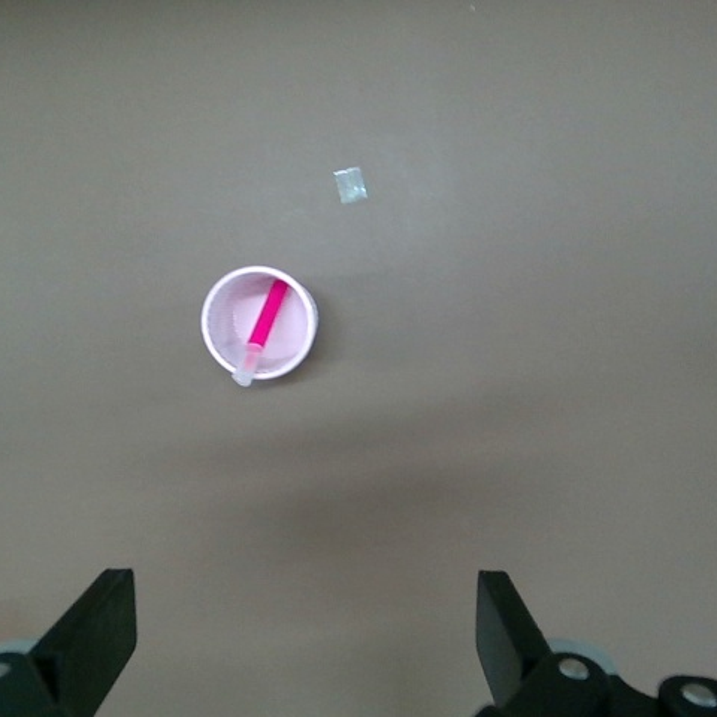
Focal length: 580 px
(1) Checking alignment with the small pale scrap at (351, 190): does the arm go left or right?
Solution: right
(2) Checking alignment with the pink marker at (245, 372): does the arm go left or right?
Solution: left
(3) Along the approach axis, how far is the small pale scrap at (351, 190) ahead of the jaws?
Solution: 384 mm
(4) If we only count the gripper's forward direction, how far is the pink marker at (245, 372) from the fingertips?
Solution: 295 mm
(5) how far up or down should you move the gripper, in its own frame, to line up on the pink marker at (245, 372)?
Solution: 30 mm up
